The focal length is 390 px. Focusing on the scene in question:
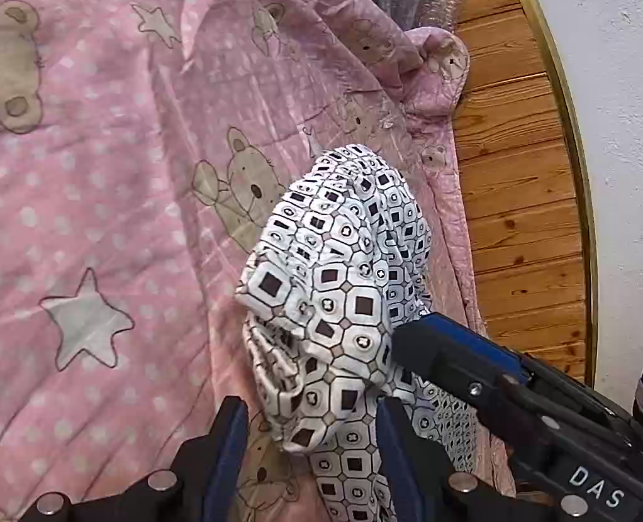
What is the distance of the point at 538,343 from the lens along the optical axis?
58.7 cm

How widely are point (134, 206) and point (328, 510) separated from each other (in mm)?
157

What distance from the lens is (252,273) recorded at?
13.8 centimetres

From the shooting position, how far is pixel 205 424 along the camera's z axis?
0.117m

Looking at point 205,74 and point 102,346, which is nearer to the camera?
point 102,346

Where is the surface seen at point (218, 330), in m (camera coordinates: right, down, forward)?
(-0.037, 0.024, 0.133)

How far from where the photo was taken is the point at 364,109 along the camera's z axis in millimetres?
331

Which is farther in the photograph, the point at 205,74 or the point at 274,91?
the point at 274,91

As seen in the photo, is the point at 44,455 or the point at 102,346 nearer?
the point at 44,455

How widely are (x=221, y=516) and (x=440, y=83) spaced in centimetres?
45.2

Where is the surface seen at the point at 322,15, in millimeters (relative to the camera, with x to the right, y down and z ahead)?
(3, -212, 286)

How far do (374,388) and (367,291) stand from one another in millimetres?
38

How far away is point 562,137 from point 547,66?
0.313 ft

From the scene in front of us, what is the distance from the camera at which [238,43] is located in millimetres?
176

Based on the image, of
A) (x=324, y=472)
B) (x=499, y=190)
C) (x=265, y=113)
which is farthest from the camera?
(x=499, y=190)

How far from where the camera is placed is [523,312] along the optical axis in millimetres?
570

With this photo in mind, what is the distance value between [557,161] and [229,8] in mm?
446

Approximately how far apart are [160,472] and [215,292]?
0.236 ft

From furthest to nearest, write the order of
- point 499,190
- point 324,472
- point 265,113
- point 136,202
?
1. point 499,190
2. point 265,113
3. point 324,472
4. point 136,202

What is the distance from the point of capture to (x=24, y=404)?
68 millimetres

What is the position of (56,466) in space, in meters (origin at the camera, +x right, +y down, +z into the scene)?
(-0.066, 0.049, 0.070)

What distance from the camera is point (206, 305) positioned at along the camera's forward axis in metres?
0.130

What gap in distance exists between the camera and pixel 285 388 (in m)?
0.136
